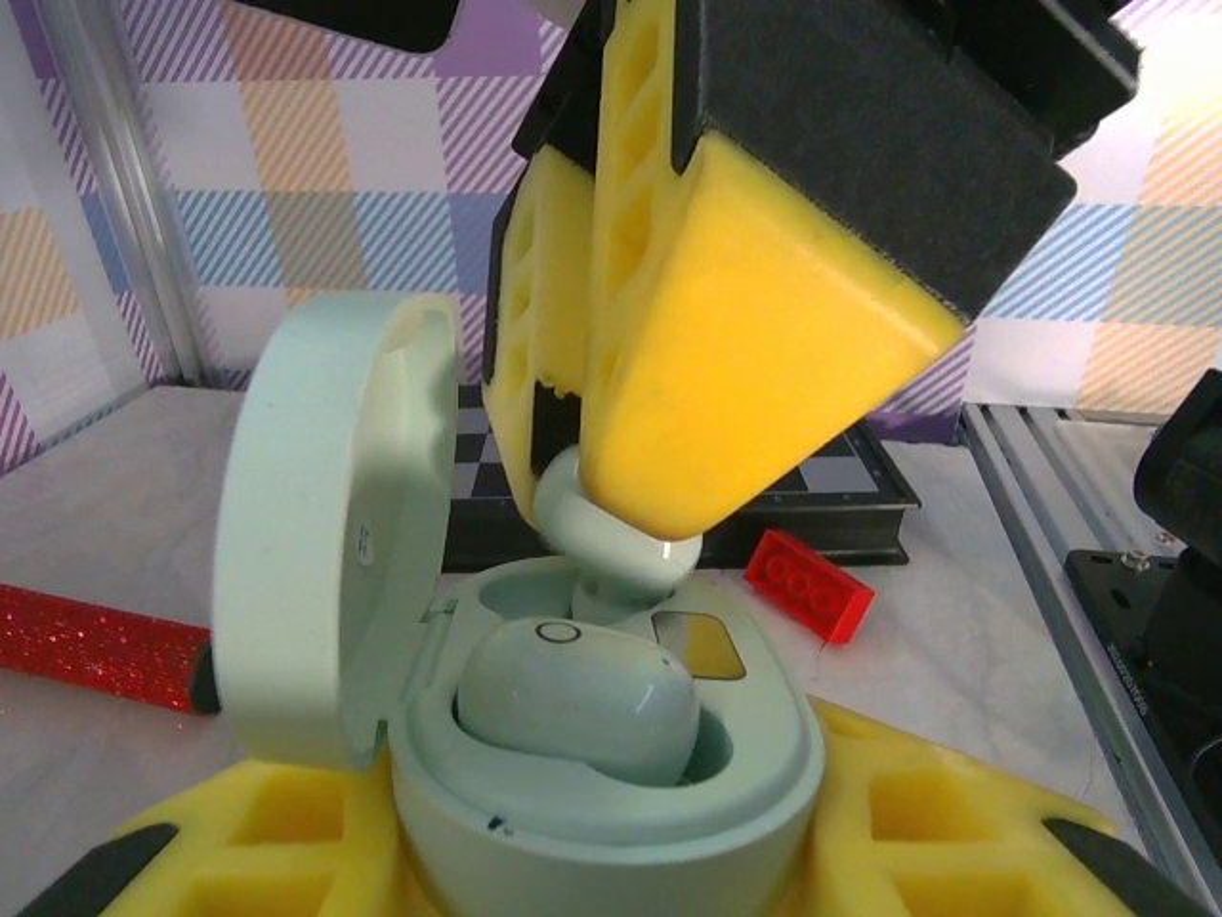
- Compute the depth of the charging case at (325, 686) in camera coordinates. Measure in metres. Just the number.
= 0.052
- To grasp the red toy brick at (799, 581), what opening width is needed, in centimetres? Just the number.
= 3.6
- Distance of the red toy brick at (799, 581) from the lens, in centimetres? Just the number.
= 40.0
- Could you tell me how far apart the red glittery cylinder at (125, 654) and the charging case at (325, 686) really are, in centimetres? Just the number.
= 36.2
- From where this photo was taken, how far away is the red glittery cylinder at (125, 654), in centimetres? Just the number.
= 34.3
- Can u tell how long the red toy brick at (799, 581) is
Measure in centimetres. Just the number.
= 6.7
